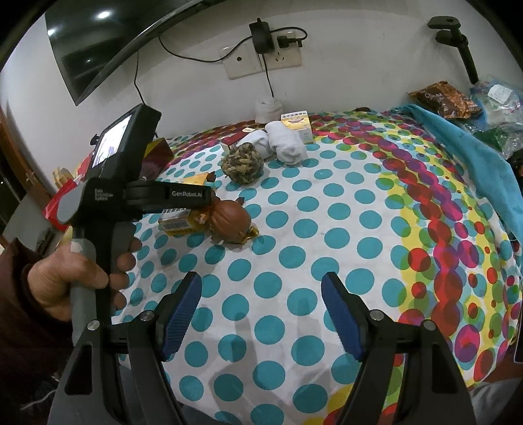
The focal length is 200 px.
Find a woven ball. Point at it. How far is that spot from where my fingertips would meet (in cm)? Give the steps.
Where the fingertips would meet: pixel (262, 277), depth ≈ 12.9 cm
Woven ball: pixel (242, 164), depth ≈ 24.2 cm
Forward = object depth - fingertip depth = 24.2 - 12.9 = 11.3 cm
Right of the fingertips ≈ -2.4 cm
Down from the fingertips ≈ -10.7 cm
Distance = √(forward² + right² + down²) = √(11.3² + (-2.4)² + (-10.7)²) = 15.7 cm
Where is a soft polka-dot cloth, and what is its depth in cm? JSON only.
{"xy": [378, 208], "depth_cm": 18.8}
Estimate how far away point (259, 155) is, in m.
0.25
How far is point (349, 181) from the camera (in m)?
0.23
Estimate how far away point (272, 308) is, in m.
0.15
